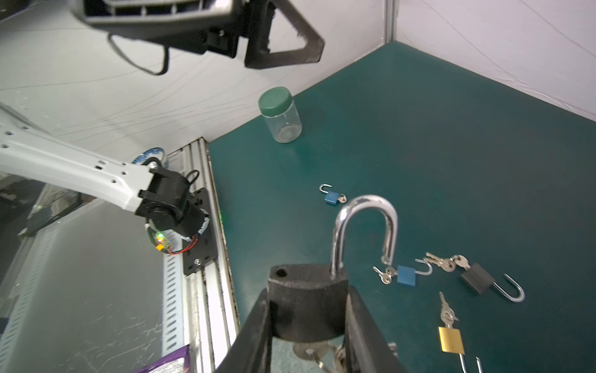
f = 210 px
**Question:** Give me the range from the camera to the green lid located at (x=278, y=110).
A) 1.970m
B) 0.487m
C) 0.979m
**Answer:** B

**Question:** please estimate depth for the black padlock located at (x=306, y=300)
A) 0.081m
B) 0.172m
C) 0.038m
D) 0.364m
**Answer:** A

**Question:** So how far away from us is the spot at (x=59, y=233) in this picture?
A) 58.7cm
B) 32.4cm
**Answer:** A

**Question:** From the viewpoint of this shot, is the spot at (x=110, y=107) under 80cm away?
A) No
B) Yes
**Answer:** B

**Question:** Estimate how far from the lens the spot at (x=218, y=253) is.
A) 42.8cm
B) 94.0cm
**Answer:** A

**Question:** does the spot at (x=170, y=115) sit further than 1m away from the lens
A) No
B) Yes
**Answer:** A

